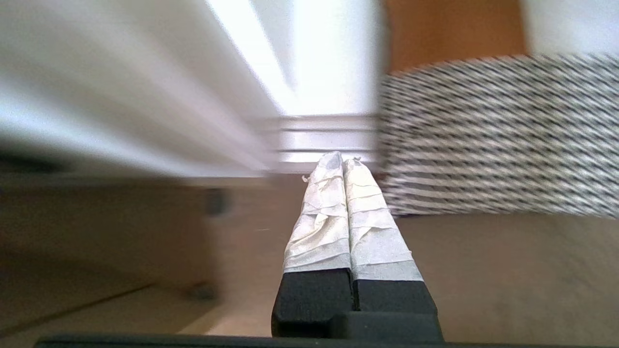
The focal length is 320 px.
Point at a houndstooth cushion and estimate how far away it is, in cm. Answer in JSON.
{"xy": [499, 126], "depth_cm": 46.3}
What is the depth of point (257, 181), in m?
0.66
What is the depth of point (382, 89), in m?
0.60
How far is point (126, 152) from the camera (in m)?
0.39
